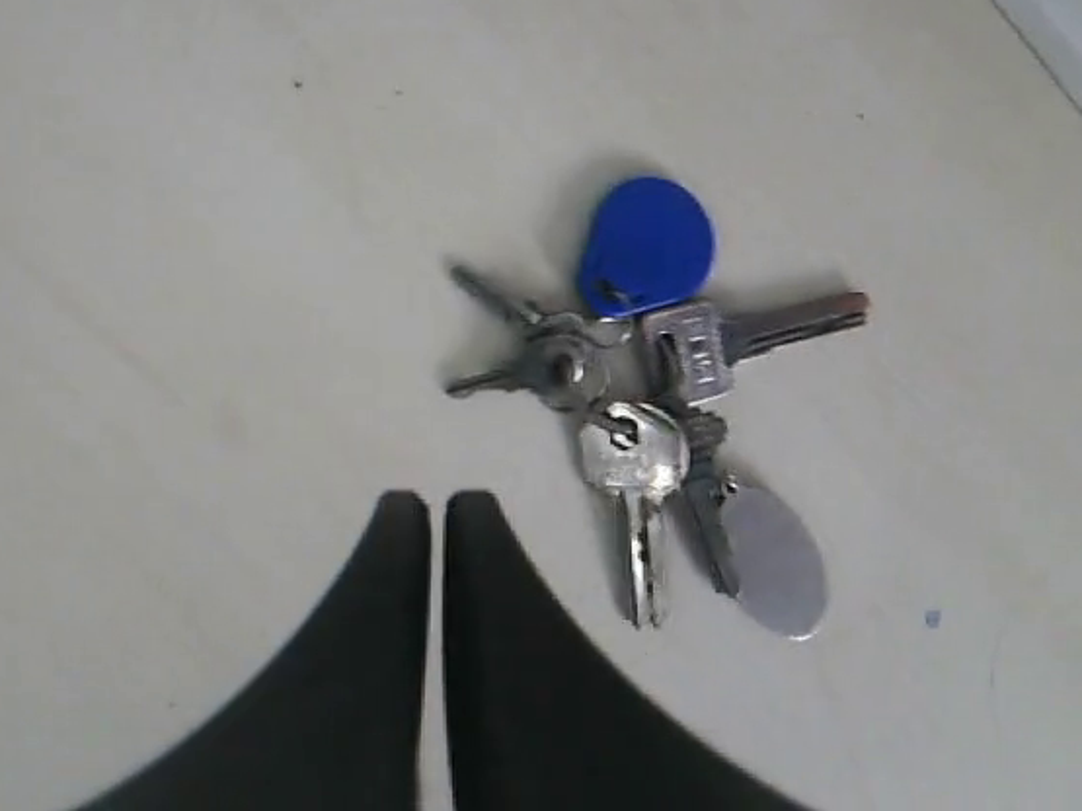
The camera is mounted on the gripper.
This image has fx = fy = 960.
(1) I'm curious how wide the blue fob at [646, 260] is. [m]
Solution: Around 0.031 m
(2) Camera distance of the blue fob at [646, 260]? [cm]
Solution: Around 23.1 cm
